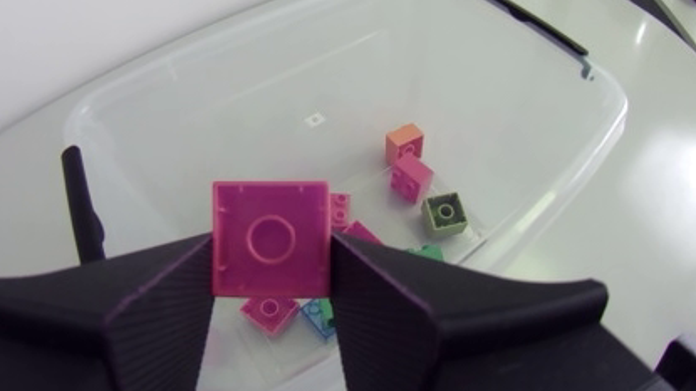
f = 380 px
<question>I'd like the distance from the camera to the surface at column 119, row 220.</question>
<answer>160 millimetres</answer>
<question>Distance of the surface at column 384, row 145 from the lens?</question>
<answer>364 millimetres</answer>
<question>Report the point-to-point distance between the surface at column 183, row 331 and the surface at column 244, row 114.</question>
<answer>193 millimetres</answer>
<question>What depth does the camera see the surface at column 200, row 114 at?</question>
<answer>218 millimetres</answer>
<question>What's the camera depth reading for the surface at column 183, row 331?</question>
<answer>69 millimetres</answer>
<question>Does the camera see the surface at column 217, row 314 at a greater distance than the surface at column 133, row 24?</question>
<answer>No</answer>
<question>What depth would a depth sensor at the camera report for the surface at column 244, row 114?</question>
<answer>239 millimetres</answer>
